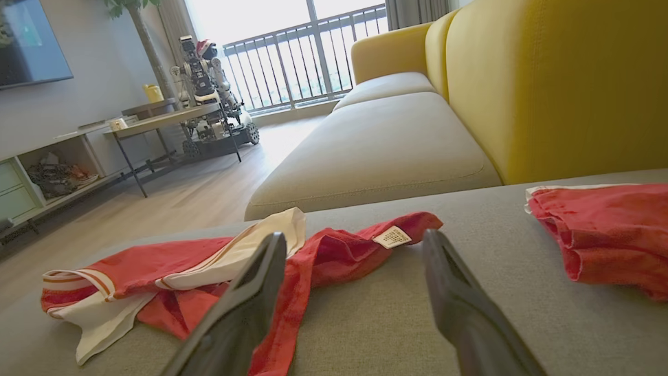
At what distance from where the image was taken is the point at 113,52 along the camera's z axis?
10.265 ft

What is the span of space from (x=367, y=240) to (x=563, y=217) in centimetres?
16.6

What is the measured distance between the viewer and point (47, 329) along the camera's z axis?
15.30 inches

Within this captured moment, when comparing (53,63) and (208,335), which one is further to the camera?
(53,63)

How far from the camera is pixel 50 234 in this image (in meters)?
2.068

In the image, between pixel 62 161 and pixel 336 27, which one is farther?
pixel 336 27

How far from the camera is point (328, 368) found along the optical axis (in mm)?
243

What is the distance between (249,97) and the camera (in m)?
4.252

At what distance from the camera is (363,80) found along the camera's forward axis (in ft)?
9.588

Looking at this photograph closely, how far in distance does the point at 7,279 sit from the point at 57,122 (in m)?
1.404

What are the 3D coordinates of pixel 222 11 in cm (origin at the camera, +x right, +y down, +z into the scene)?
(-125.1, -198.2, 397.7)

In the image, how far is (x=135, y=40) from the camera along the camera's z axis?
3.392m

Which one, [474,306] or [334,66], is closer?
[474,306]

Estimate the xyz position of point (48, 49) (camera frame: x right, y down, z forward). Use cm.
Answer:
(-205.1, -99.8, 251.5)

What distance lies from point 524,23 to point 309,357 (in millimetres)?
582

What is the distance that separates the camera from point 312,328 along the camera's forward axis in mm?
280

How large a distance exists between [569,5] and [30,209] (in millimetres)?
2615

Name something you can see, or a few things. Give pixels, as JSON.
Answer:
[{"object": "garment", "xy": [183, 267]}]
